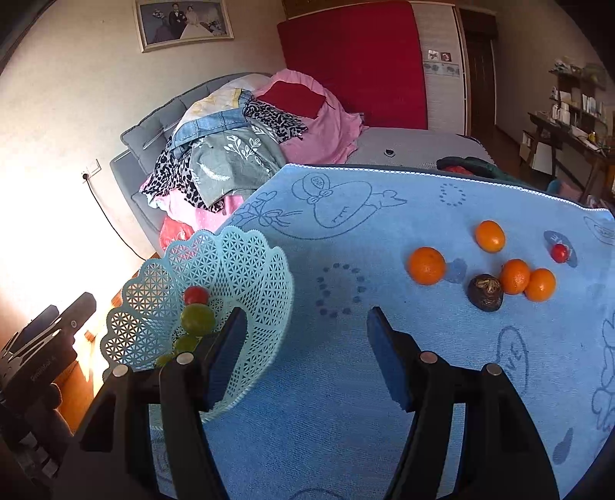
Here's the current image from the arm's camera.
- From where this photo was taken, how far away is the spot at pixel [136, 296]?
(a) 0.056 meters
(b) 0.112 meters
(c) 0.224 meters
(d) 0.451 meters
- c
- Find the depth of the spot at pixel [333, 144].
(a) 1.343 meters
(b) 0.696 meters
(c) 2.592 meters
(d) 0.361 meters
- a
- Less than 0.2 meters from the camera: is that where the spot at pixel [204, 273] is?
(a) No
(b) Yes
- a
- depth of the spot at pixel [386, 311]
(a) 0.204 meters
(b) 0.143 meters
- a
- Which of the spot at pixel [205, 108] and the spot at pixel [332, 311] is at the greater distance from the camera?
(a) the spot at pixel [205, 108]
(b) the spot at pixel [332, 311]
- a
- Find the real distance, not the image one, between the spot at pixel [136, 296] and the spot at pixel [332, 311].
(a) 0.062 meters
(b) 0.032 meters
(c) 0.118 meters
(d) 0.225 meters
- d
